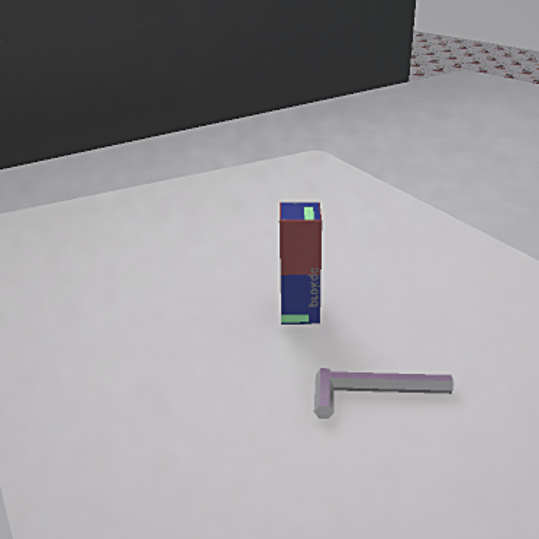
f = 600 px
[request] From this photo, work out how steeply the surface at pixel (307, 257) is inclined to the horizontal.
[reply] 90°
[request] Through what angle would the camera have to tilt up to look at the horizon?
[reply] 30°
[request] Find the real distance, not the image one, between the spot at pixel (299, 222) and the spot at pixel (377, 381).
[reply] 10 cm
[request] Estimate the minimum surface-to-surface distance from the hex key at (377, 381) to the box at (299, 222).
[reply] 5 cm
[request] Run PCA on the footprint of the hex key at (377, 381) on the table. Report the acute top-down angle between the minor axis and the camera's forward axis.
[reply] 6°
